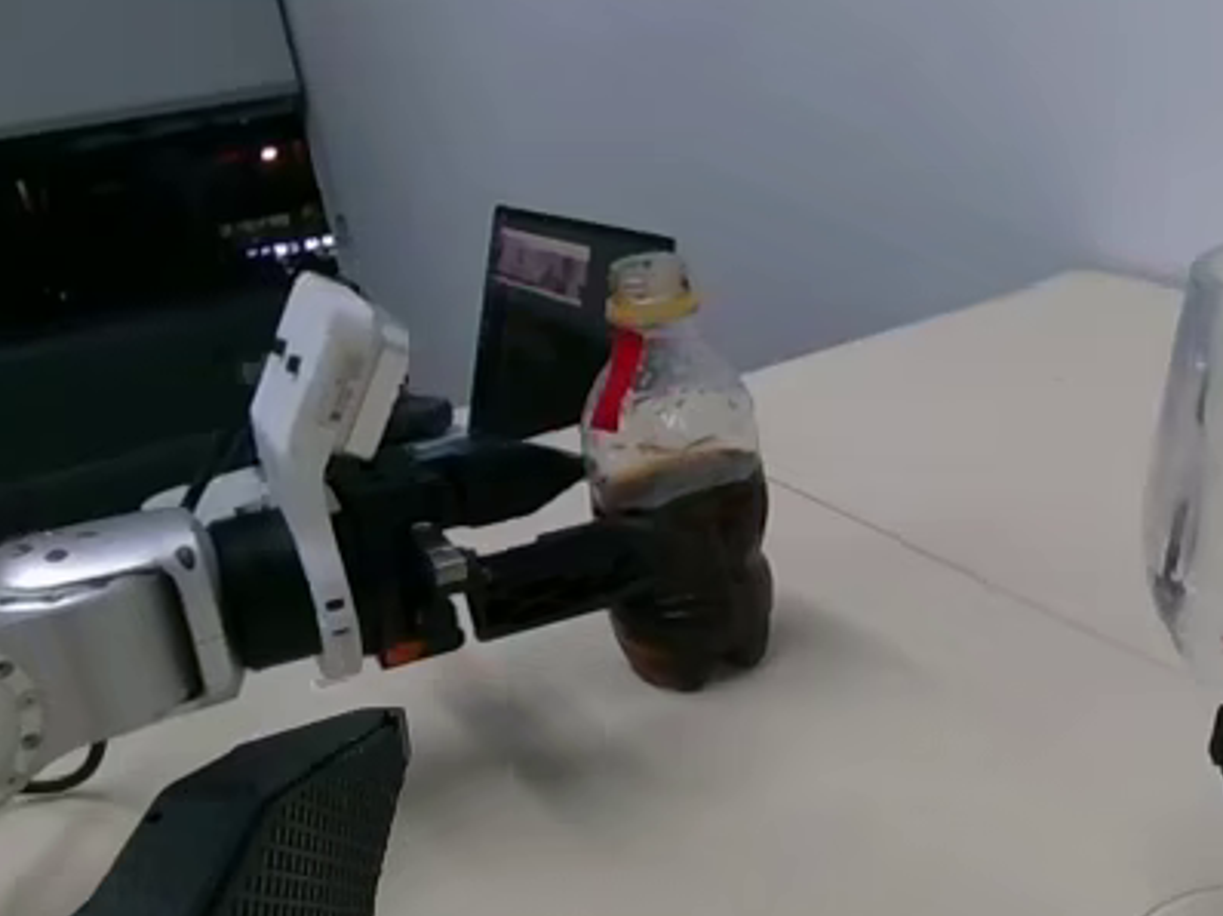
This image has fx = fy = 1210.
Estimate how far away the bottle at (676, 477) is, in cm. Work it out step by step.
Physical span ≈ 15.0 cm
Opposite edges: (642, 255), (708, 680)
Span in pixels = sqrt((708 - 642)^2 + (680 - 255)^2) = 430 px
Distance from the camera = focal length * physical span / span in pixels = 1210 * 15.0 / 430 = 42.2 cm
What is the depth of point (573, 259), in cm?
98.3
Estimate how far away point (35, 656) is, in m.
0.32
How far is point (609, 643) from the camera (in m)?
0.49
